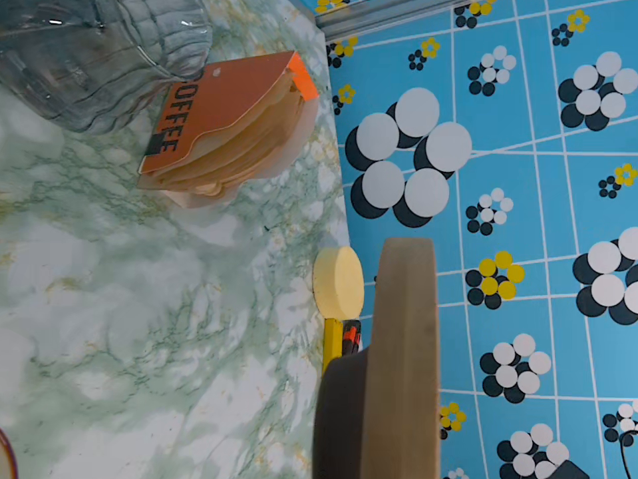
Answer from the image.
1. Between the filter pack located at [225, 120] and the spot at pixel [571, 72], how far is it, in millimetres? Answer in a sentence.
Measured point to point, the spot at pixel [571, 72] and the filter pack located at [225, 120] are 560 mm apart.
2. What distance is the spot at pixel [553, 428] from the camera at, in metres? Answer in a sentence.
Relative to the camera, the spot at pixel [553, 428] sits at a depth of 0.665 m.
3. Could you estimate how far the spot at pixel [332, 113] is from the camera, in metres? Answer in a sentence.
The range from the camera to the spot at pixel [332, 113] is 0.821 m.
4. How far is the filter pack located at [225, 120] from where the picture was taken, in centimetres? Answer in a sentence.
Along the camera's viewing axis, the filter pack located at [225, 120] is 37.4 cm out.
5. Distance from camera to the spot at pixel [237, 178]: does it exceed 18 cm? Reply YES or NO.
YES
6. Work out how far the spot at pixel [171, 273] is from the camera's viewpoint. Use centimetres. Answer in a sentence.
The spot at pixel [171, 273] lies at roughly 40.2 cm from the camera.
